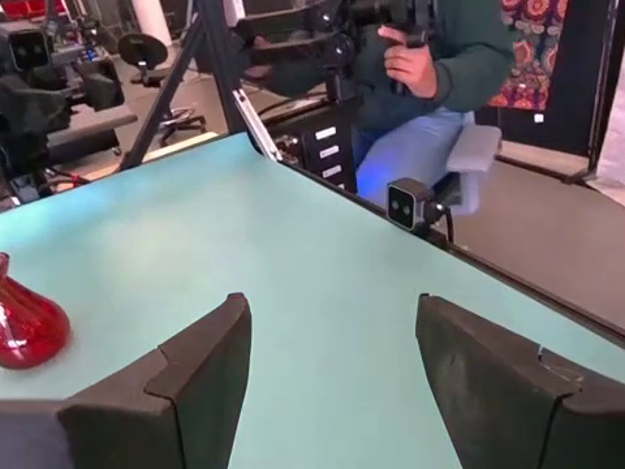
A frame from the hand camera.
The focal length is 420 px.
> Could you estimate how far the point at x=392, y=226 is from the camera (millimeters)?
482 millimeters
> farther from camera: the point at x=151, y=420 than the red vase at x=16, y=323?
nope
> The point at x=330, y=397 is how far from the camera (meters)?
0.305 meters
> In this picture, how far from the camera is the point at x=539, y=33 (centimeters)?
199.3 centimeters
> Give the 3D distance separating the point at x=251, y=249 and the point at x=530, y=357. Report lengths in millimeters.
429 millimeters
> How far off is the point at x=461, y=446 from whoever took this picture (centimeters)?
8.5 centimeters
